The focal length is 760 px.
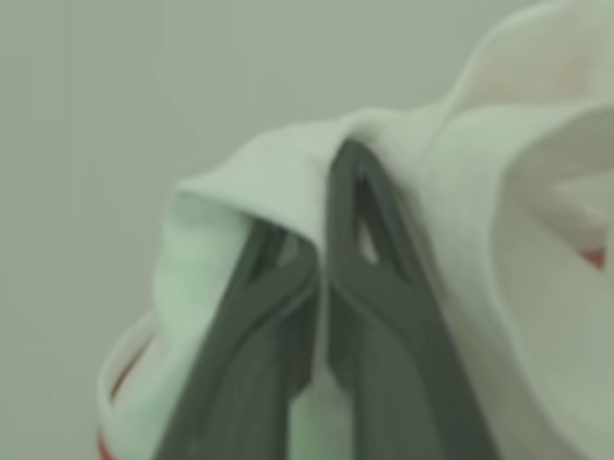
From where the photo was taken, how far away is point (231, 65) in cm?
37.2

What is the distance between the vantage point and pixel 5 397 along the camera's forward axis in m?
0.428

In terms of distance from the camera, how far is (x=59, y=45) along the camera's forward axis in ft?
1.210

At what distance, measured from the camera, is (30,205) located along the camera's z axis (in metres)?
0.388

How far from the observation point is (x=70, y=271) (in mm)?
401

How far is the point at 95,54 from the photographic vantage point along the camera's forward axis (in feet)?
1.215

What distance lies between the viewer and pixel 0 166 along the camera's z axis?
382mm
